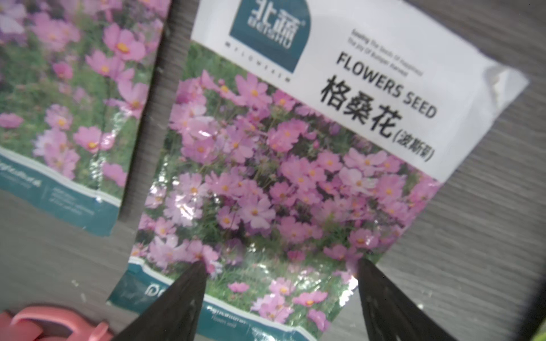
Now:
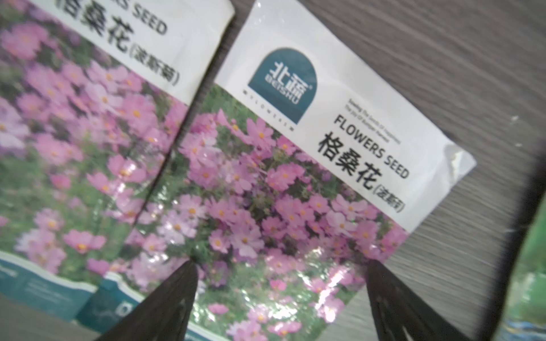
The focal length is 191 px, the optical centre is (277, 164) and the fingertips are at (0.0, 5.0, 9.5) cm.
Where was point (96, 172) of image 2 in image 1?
[94, 51]
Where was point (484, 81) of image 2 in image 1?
out of view
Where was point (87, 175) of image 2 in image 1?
[86, 57]
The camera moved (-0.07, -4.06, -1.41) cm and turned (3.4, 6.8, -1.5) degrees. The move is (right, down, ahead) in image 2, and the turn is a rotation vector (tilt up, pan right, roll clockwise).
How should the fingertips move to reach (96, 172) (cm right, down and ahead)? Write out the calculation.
Match in image 1: (94, 51)
Lens distortion: small
With the camera's turn undone = (94, 51) rotated by (-3.4, -6.8, 1.5) degrees = (56, 47)
Parallax in y = 47 - 172 = -125 px
Pixels from centre = 47 - 164 = -117 px
Depth = (focal length * move down - pixels from centre * move ahead) / parallax = (191 * (-4.06) - (-117) * (-1.41)) / (-125) = (-775.46 - 164.97) / (-125) = -940.43 / (-125) = 7.5 cm
Right of the camera = (x - centre x) * depth / focal length = (96 - 277) * 7.5 / 191 = -7.1 cm
Down from the camera = (y - centre y) * depth / focal length = (172 - 164) * 7.5 / 191 = 0.3 cm
Offset = (right, down, depth) - fingertips = (-7.1, 0.3, 7.5) - (0.0, 5.0, 9.5) = (-7.1, -4.7, -2.0) cm
Between the fingers? no
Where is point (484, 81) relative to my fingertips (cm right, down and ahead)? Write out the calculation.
Match in image 1: out of view, so can't triangulate
Depth by eye: about 8.0 cm
Right of the camera: about 8.7 cm
Down from the camera: about -3.3 cm
Offset = (right, down, depth) - fingertips = (8.7, -3.3, 8.0) - (0.0, 5.0, 9.5) = (8.7, -8.3, -1.5) cm
Between the fingers? no
